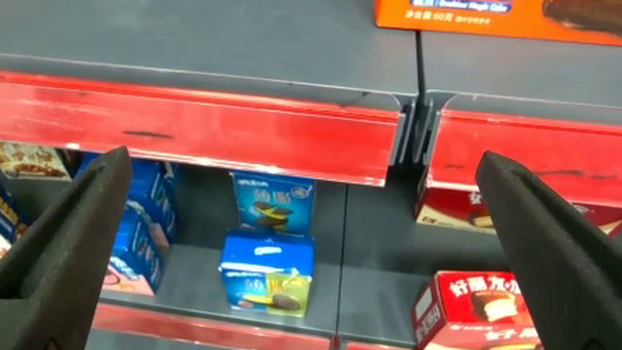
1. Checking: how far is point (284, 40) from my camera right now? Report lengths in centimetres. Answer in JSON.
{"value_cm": 24.0}
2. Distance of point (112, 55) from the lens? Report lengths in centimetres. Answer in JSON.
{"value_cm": 22.7}
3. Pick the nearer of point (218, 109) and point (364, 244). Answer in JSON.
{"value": "point (218, 109)"}
